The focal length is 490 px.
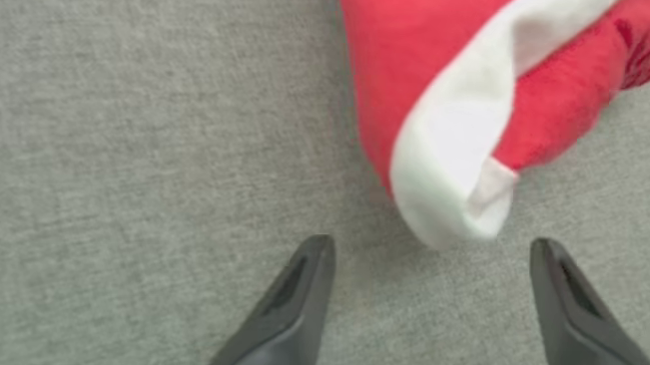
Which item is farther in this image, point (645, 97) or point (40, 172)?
point (645, 97)

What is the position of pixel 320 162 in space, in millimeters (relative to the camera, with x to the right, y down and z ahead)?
(-1, -5, 127)

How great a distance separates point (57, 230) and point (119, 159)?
0.019 meters

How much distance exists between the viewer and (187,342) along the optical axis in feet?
0.338

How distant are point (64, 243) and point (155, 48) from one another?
5.2cm

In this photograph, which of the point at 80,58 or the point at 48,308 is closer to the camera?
the point at 48,308

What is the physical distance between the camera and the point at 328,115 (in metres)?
0.134

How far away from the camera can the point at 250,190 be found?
119 mm

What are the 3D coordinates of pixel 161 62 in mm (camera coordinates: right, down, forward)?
(-38, -29, 128)

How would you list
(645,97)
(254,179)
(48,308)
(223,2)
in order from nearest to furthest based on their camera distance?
(48,308) → (254,179) → (223,2) → (645,97)

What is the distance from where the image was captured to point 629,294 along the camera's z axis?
134mm

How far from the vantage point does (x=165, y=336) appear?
0.336 ft

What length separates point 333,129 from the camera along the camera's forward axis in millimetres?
132

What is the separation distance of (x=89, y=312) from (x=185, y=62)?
6.3cm

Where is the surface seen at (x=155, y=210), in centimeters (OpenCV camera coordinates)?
(-3.6, 0.6, 11.2)

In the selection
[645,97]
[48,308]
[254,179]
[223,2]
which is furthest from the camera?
[645,97]

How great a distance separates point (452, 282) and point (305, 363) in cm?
5.3

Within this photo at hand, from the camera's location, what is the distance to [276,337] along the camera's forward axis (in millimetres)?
79

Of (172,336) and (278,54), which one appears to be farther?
(278,54)

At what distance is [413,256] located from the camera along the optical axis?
122mm

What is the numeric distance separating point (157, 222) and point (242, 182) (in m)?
0.020

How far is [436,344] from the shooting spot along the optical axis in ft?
0.375

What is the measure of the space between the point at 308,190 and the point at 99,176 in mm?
44
